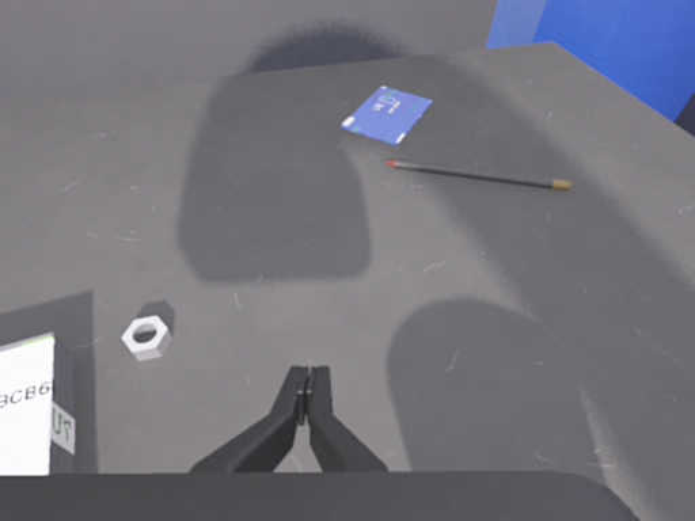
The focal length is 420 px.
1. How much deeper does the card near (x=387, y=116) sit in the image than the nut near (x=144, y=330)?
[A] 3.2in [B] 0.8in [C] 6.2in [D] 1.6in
C
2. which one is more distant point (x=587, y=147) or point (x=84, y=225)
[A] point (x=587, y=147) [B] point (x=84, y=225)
A
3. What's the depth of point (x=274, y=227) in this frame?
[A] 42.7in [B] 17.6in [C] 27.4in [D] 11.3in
D
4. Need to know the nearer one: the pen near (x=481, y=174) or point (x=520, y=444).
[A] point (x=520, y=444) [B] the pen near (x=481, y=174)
A
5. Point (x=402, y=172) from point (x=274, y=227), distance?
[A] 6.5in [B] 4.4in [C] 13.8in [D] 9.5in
B
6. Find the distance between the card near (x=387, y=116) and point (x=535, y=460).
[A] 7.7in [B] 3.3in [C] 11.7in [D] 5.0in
C
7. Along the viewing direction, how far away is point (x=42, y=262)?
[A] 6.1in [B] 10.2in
B
